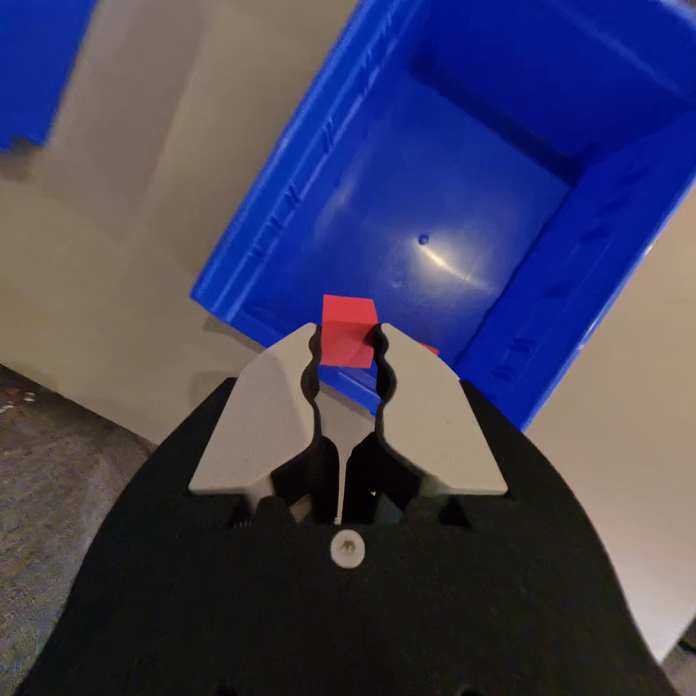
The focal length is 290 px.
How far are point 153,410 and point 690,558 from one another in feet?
1.832

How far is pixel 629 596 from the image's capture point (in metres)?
0.303

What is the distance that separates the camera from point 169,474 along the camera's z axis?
65 mm

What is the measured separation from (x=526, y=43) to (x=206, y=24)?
0.259 meters

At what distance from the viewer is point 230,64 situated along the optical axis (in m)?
0.253

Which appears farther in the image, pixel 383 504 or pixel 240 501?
pixel 383 504

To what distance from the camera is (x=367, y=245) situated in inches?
10.47

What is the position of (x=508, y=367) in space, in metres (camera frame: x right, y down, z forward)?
(0.118, 0.014, 0.214)

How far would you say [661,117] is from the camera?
0.203 m

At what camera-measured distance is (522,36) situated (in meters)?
0.206

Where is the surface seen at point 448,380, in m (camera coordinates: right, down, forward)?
(0.032, 0.011, 0.094)

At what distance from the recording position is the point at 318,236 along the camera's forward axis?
264 millimetres

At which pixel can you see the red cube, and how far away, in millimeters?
[348,331], 132 millimeters

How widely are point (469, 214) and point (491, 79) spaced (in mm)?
103

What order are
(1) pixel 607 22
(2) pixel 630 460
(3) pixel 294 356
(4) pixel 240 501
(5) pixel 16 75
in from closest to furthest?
(4) pixel 240 501 < (3) pixel 294 356 < (1) pixel 607 22 < (5) pixel 16 75 < (2) pixel 630 460

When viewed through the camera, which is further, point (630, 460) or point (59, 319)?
point (630, 460)

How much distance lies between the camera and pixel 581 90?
0.214 metres

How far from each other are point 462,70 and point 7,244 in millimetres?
426
